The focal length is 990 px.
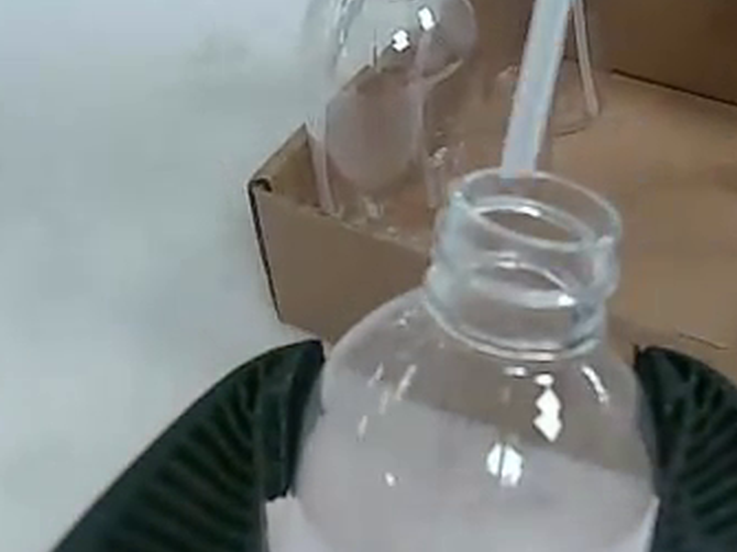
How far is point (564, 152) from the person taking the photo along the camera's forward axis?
312mm

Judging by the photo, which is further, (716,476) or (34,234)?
(34,234)

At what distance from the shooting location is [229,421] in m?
0.112

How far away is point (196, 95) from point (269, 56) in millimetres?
32

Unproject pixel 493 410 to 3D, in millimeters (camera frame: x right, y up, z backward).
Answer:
(15, -17, -122)

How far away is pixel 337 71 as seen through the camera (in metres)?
0.211

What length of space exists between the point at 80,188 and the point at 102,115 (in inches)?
1.46

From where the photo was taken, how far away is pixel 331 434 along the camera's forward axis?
0.123 metres

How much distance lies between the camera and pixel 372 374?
0.124 metres

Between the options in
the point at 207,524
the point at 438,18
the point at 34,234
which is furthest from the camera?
the point at 34,234

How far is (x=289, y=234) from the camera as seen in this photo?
0.236 m

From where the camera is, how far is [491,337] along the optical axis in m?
0.120

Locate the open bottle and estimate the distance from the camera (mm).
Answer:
(482, 440), 123 mm

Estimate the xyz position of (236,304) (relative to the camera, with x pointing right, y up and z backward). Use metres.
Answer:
(-0.036, -0.008, -0.283)

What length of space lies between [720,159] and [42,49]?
24.6 cm

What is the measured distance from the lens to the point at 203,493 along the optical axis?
100 mm

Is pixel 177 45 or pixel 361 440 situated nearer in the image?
pixel 361 440

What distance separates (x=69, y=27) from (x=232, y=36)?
0.063 m
